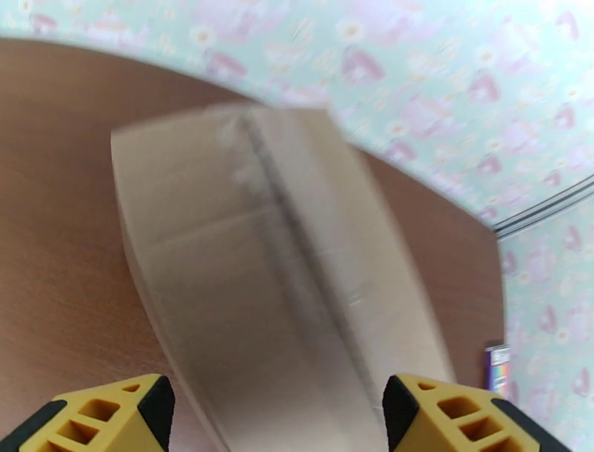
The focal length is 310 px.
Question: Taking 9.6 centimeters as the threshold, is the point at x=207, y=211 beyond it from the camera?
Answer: Yes.

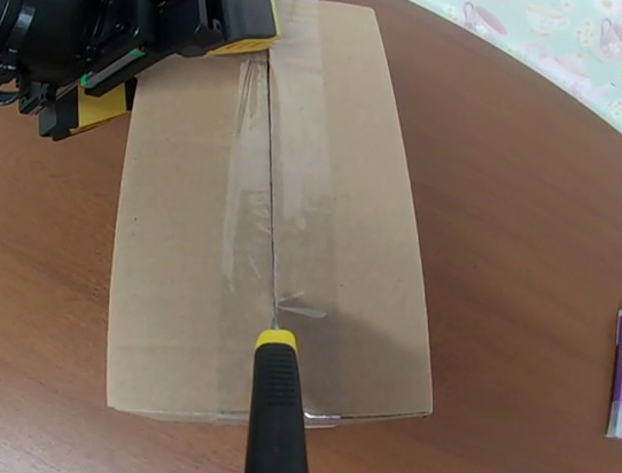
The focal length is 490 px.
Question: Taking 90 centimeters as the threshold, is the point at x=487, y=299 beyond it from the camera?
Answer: No.

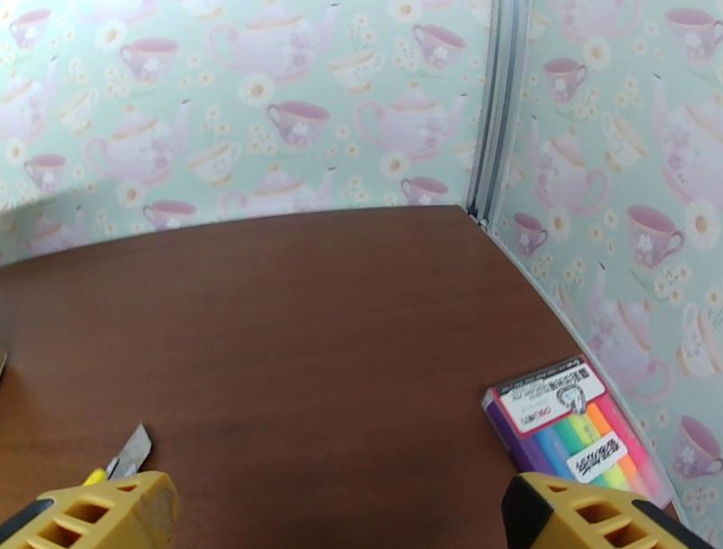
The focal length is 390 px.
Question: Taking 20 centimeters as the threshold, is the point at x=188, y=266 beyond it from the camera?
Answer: Yes.

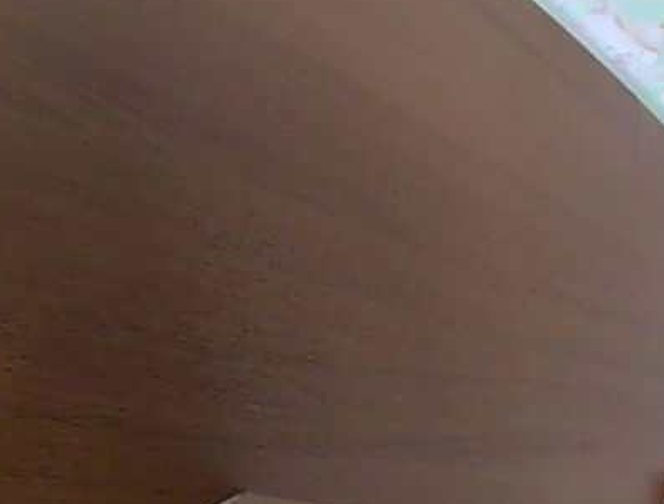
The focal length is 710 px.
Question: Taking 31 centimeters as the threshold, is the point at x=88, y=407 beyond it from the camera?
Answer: No.

